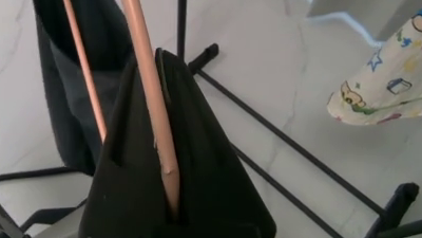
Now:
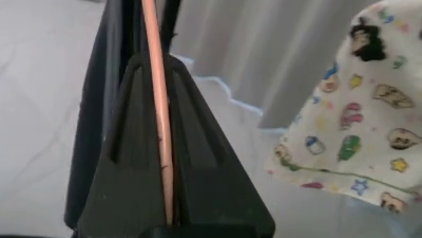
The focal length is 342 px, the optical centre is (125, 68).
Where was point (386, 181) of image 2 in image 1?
out of view
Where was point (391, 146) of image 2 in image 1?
out of view
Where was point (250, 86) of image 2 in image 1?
out of view
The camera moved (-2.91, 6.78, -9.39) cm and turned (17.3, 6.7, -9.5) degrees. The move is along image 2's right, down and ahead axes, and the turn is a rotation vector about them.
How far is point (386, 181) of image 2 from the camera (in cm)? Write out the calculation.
Same point in image 1: out of view, so can't triangulate
Depth by eye ≈ 54.6 cm
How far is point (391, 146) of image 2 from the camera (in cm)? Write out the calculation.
Same point in image 1: out of view, so can't triangulate
Depth by eye ≈ 53.3 cm
